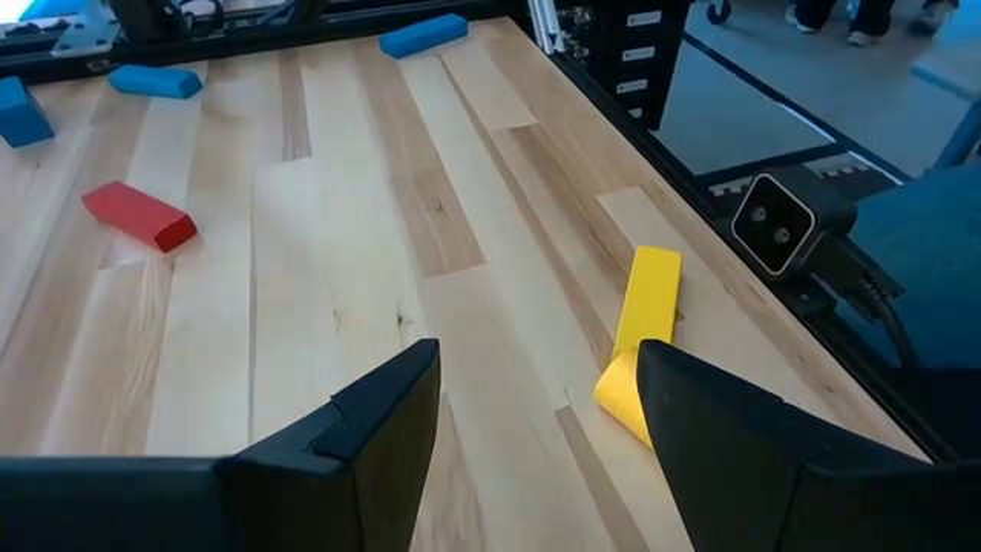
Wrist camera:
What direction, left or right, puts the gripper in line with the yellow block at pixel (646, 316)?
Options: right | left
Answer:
right
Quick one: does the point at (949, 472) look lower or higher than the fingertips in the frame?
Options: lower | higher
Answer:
lower
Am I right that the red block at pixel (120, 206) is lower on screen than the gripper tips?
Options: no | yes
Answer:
no
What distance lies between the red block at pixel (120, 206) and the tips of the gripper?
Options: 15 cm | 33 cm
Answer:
33 cm
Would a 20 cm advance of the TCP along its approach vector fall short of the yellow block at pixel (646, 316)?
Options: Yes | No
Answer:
No
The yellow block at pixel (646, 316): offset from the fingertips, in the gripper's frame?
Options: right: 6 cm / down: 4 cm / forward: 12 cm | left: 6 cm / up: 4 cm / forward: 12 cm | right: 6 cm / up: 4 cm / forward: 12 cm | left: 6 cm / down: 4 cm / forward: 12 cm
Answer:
right: 6 cm / down: 4 cm / forward: 12 cm
